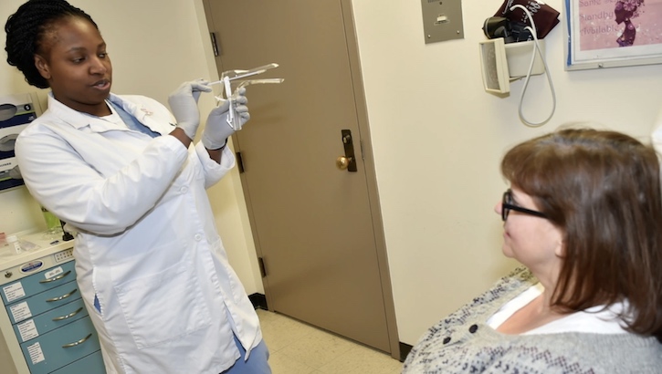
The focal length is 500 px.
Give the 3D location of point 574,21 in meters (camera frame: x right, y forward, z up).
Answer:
(0.67, 1.37, 0.46)

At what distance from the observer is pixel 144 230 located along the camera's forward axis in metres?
1.37

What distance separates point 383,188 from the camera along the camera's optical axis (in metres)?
2.06

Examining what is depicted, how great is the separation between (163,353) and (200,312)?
150mm

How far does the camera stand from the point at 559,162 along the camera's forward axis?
0.93 metres

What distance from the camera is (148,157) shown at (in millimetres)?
1236

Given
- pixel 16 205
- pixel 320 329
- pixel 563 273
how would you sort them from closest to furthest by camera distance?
pixel 563 273 < pixel 16 205 < pixel 320 329

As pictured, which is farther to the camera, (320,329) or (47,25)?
(320,329)

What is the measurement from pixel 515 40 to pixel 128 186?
1147mm

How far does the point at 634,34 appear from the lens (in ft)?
4.22

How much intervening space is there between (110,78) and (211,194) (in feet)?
4.39

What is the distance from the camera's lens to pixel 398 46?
5.96 feet

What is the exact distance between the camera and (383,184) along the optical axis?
2051 millimetres

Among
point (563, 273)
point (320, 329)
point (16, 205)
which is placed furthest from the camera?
point (320, 329)

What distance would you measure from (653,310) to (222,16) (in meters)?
2.16

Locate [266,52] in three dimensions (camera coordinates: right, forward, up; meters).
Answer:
(-0.29, 2.25, 0.61)

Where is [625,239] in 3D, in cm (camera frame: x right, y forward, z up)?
(52, 88, -9)

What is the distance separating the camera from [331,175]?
2.21 metres

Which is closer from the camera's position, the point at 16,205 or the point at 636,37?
the point at 636,37

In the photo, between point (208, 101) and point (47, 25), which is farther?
point (208, 101)

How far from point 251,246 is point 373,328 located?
89cm

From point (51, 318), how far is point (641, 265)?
1.93 meters

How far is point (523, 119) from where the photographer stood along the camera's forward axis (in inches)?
61.9
